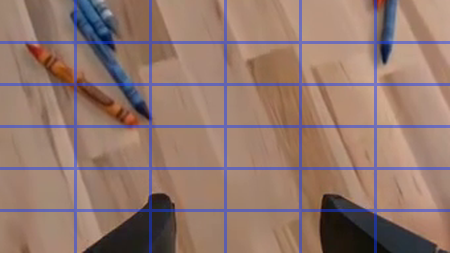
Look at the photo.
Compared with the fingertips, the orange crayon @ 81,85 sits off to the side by one hundred millimetres left.
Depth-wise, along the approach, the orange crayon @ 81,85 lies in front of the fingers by one hundred eighty-four millimetres.
